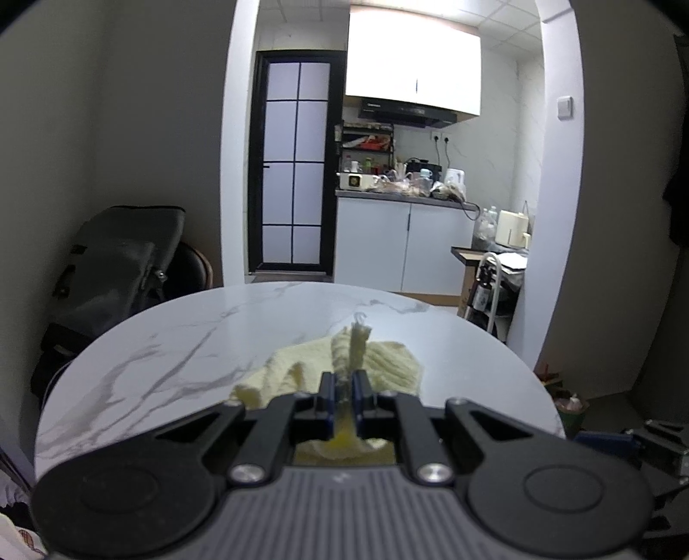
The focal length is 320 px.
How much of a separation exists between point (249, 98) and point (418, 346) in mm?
2550

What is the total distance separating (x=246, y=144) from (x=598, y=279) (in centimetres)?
249.7

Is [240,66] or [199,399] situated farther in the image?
[240,66]

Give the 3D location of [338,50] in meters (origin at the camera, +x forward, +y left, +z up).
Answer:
(1.947, 0.027, 2.024)

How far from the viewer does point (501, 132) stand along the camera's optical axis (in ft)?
7.227

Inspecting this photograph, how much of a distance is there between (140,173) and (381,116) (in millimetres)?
1846

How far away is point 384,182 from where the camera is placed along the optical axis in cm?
203.6

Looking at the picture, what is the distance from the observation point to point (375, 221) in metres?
2.055

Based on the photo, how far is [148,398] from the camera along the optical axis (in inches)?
10.24

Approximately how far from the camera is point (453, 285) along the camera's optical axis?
2.250 m

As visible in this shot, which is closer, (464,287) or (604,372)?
(604,372)

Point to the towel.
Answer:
(379, 366)

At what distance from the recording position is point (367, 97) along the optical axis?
1.816 meters

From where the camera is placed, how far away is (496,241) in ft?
6.894

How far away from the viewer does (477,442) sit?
0.067m

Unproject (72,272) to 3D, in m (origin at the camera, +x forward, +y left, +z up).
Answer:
(0.602, 0.695, 0.082)

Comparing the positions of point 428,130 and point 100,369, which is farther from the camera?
point 428,130

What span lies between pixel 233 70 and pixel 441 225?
168.5 centimetres
